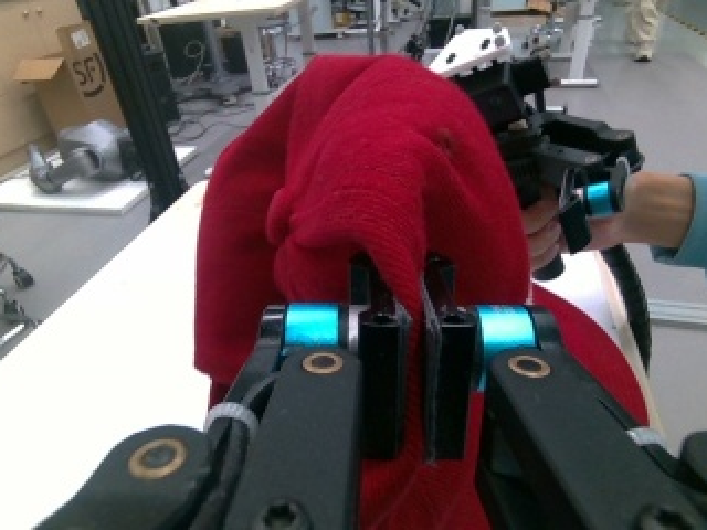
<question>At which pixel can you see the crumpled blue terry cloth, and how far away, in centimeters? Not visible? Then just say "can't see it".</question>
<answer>can't see it</answer>
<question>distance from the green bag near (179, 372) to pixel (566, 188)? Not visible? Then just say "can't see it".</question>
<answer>can't see it</answer>
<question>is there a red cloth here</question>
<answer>Yes</answer>
